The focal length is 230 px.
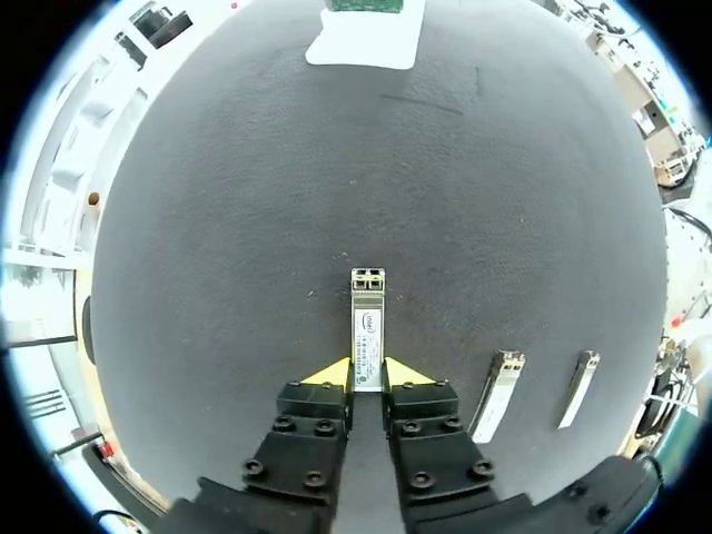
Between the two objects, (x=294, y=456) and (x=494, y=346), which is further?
(x=494, y=346)

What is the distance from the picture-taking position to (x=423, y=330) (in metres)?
0.104

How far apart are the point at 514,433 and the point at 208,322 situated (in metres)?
0.194

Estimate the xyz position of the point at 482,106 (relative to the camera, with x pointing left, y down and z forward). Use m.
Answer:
(-0.077, -0.110, 0.113)

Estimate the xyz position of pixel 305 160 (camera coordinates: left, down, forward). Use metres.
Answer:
(0.033, -0.060, 0.112)

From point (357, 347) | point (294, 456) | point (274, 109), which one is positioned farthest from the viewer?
point (274, 109)

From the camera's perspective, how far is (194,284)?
110 mm

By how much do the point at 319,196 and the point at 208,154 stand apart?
0.093 meters

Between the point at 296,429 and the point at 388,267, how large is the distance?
0.078 meters

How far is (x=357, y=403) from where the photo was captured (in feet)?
0.335

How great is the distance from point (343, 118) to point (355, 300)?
10.2 centimetres

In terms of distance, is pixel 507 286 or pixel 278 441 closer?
pixel 278 441

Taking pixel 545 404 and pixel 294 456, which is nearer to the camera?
pixel 294 456

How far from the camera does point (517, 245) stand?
0.348 ft

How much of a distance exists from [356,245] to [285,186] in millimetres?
50

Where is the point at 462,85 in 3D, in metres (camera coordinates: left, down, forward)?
(-0.067, -0.131, 0.114)

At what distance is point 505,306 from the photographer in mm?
104

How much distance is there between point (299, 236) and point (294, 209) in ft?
0.048

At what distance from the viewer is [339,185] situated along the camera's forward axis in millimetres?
111

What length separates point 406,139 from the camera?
11.2 cm

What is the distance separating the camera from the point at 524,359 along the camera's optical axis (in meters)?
0.095

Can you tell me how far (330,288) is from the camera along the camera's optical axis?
0.107 metres

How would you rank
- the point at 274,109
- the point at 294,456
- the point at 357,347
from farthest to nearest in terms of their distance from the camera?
the point at 274,109 → the point at 357,347 → the point at 294,456
